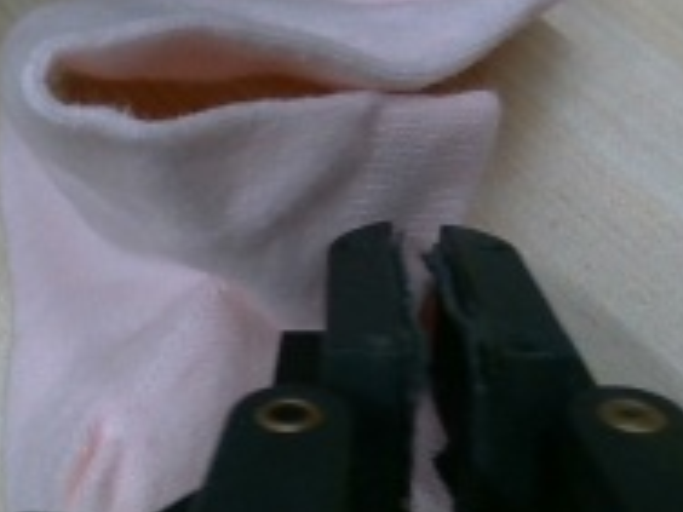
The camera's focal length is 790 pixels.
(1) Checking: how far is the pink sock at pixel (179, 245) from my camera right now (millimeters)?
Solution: 102 millimeters
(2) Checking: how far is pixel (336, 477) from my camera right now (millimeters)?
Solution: 62 millimeters
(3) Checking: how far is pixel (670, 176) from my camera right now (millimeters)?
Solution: 123 millimeters
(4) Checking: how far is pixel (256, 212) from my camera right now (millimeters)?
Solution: 99 millimeters
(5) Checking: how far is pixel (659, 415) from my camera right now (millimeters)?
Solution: 69 millimeters
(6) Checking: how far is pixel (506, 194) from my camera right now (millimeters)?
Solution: 124 millimeters
